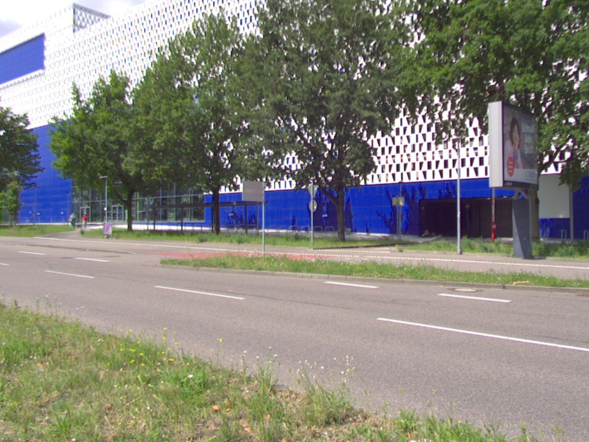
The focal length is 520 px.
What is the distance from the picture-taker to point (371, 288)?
11.8 meters

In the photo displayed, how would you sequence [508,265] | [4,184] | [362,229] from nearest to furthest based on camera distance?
[508,265] → [362,229] → [4,184]

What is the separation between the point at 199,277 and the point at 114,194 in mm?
35535

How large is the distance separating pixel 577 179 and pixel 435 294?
65.9 feet

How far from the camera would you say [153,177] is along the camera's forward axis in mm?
41080

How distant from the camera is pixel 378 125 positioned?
26.8 m

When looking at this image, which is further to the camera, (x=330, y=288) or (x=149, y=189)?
(x=149, y=189)

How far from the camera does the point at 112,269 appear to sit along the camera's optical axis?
17625 millimetres

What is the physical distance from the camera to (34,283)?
41.4ft

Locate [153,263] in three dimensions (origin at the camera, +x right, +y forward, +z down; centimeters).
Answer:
(-560, 2080, 163)

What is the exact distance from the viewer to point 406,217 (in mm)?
43218

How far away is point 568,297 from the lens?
10.4 metres

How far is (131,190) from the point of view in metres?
46.4

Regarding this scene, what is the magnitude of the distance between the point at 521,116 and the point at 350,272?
951cm

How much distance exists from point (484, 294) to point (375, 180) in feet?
113

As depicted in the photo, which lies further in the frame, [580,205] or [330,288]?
[580,205]

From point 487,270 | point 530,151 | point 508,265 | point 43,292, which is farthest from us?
point 530,151

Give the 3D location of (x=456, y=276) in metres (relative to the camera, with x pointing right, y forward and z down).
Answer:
(4.11, 13.05, 1.38)

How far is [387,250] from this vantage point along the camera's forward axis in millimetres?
25466

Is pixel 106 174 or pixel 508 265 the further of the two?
pixel 106 174

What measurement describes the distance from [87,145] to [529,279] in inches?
1496

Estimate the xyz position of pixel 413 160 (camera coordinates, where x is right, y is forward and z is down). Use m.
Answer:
(9.94, 42.71, -4.91)

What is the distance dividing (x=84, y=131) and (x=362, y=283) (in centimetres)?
3640
